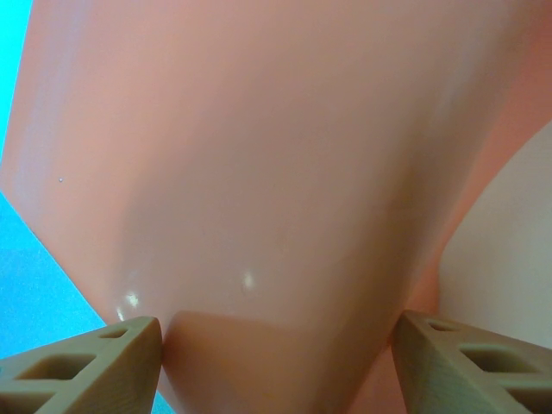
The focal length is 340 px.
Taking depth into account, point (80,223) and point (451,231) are 5.3 in apart.
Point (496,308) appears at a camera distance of 4.1 in.
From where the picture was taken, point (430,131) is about 3.0 in away.
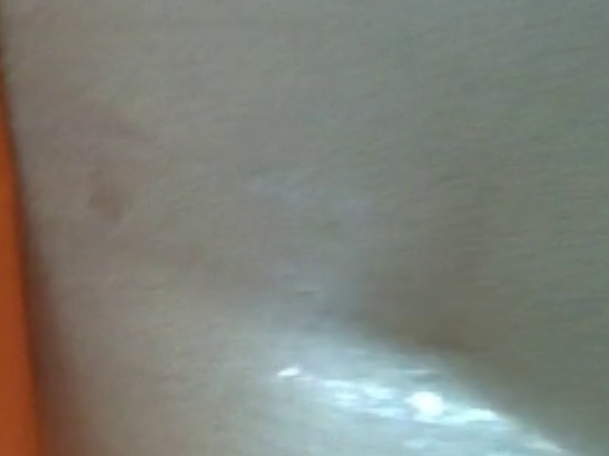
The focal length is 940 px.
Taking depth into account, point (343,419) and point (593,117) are 1.8 in apart.
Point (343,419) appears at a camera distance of 4.7 in.
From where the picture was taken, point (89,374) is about 5.3 in away.
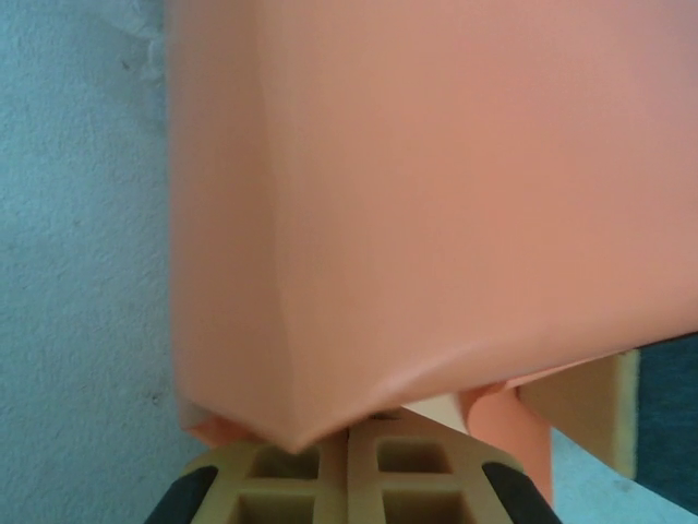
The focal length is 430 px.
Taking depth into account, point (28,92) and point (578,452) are 8.0 in apart.
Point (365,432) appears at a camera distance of 2.9 in.
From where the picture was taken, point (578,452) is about 6.2 in away.
